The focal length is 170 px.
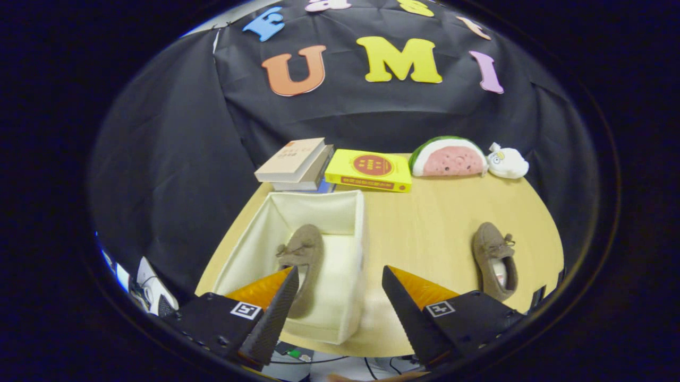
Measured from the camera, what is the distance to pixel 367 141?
2.609 ft

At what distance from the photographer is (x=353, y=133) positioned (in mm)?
780

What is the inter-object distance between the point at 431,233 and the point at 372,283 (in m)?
0.193

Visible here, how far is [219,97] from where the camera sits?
61.1cm

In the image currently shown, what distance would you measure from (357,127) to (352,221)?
23.77 inches

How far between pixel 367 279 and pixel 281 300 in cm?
25.1

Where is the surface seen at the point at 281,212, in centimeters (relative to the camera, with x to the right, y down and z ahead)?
(-13.5, 4.6, 34.8)

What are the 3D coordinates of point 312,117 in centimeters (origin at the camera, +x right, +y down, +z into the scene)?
(-15.7, -42.6, 74.6)

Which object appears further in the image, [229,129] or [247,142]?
[247,142]

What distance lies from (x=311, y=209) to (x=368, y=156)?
0.349m

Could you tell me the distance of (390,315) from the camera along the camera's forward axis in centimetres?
22.0

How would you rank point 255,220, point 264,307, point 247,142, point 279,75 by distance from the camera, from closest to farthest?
point 264,307 → point 255,220 → point 279,75 → point 247,142

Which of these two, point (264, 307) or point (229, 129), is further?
point (229, 129)

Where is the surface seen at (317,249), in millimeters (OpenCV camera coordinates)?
(-51, 119, 300)

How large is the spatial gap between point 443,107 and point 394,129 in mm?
285

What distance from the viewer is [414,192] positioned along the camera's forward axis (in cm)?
49.5

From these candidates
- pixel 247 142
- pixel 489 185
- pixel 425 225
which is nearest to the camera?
pixel 425 225

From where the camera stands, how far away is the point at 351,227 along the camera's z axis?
338mm

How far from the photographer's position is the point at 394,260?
1.048 ft

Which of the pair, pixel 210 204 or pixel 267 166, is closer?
pixel 267 166

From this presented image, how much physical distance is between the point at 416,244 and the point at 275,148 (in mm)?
888

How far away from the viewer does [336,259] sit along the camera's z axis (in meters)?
0.326

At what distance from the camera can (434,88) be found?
0.551m
